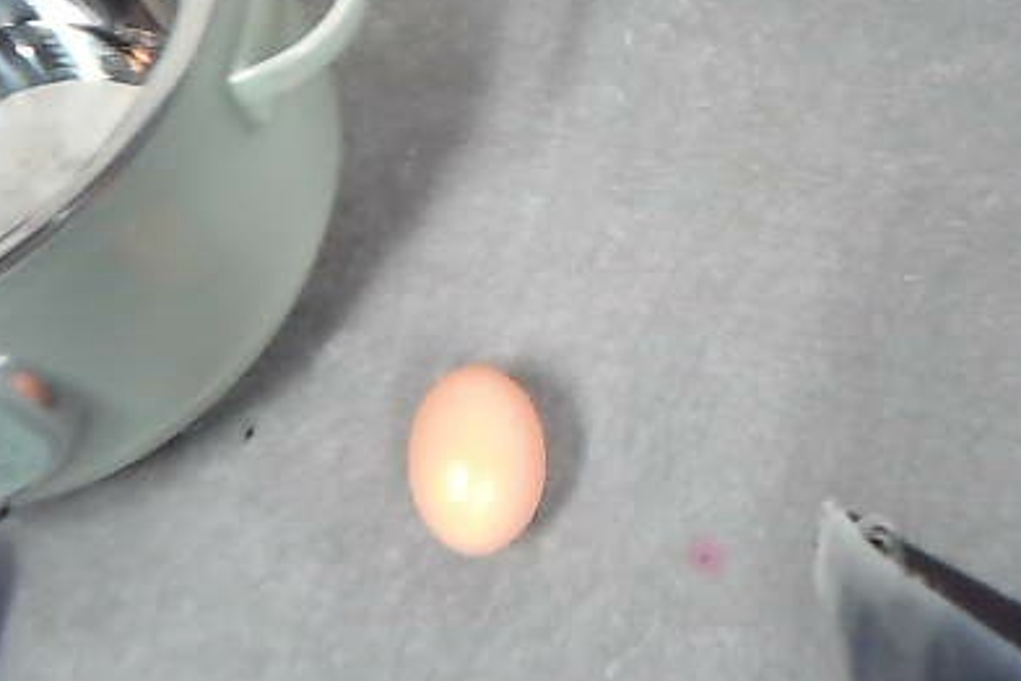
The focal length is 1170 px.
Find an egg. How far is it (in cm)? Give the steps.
Position in the image: (476, 456)
Endpoints: (476, 365), (476, 554)
Size in the image = 554 - 365 = 189 px
Real size ≈ 5.8 cm
Depth = focal length × real size / size in the image = 1170 × 5.8 / 189 = 35.9 cm
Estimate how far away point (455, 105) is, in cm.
45.2
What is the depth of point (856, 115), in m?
0.42
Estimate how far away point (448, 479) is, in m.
0.35
